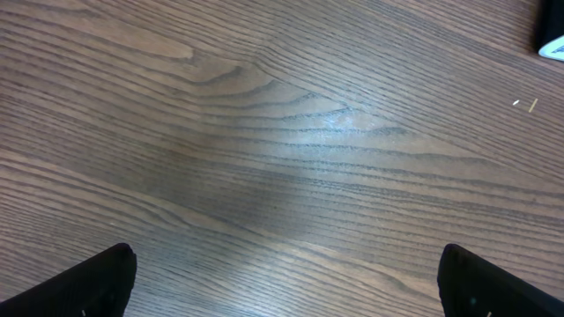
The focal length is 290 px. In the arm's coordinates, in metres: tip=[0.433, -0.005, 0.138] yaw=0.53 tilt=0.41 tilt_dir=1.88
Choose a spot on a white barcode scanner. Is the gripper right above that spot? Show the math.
White barcode scanner: at (549, 40)
Where the gripper would land: (265, 189)
Gap right in the image: about 0.230 m
Gap up in the image: about 0.125 m
Image right, in the arm's axes = (cos(yaw), sin(yaw)) = (cos(0.53), sin(0.53)) = (0.863, 0.506)
Image up, in the arm's axes = (-sin(yaw), cos(yaw)) = (-0.506, 0.863)
Move = gap right * image right + gap up * image up = 0.230 * (0.863, 0.506) + 0.125 * (-0.506, 0.863) = (0.135, 0.224) m
Target = tip + move = (0.433, -0.005) + (0.135, 0.224) = (0.568, 0.219) m
Distance to move = sqrt(0.135^2 + 0.224^2) = 0.262 m
Lined up (within 0.02 m)? 0.262 >= 0.02, so no
